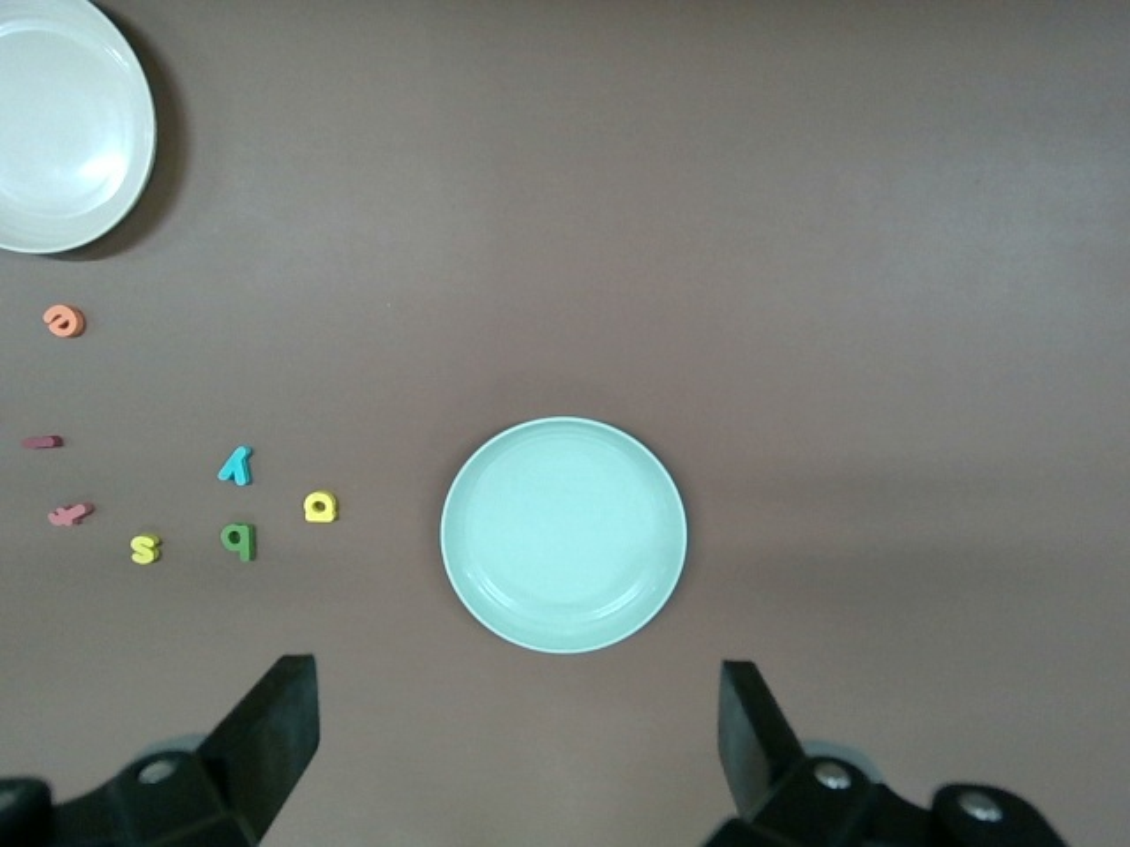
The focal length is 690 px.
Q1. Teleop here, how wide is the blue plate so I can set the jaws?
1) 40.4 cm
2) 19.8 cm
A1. 2) 19.8 cm

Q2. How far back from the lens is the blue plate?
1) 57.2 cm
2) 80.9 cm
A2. 1) 57.2 cm

